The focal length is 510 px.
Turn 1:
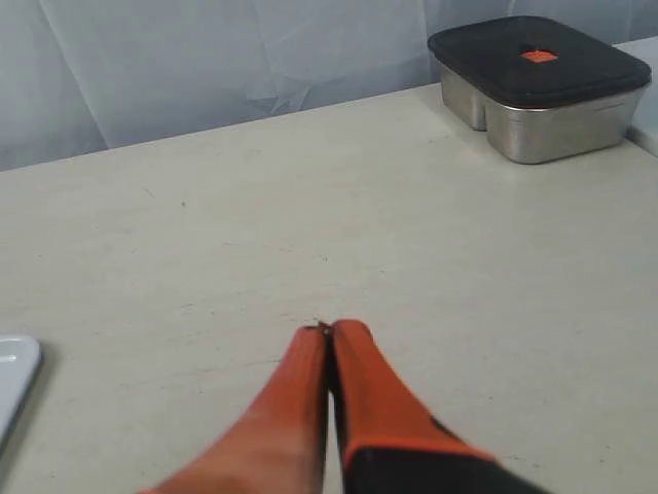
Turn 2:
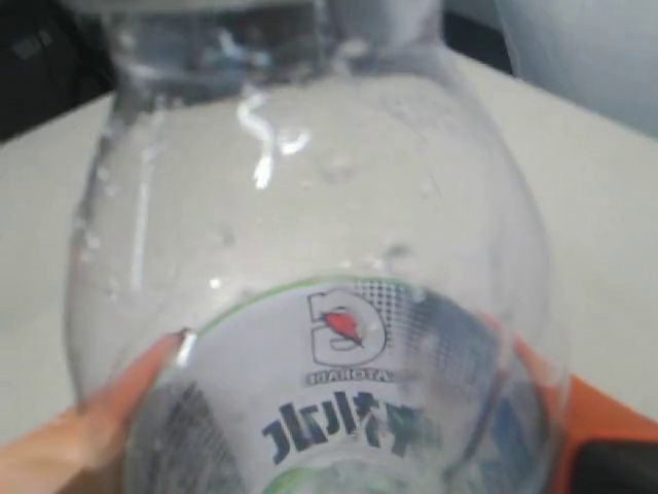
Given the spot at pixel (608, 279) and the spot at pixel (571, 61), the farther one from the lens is the spot at pixel (571, 61).
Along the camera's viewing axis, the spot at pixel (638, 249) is 38 centimeters out.
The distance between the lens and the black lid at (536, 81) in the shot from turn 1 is 45 centimeters.
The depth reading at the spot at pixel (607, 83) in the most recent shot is 55 centimeters.
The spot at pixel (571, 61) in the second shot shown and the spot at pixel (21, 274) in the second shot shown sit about 62 centimeters from each other.
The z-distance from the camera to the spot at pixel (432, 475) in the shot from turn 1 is 6 centimeters.
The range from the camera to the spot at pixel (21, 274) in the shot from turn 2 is 50 centimeters.
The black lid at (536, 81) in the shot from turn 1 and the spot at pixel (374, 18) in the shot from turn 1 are 25 centimeters apart.
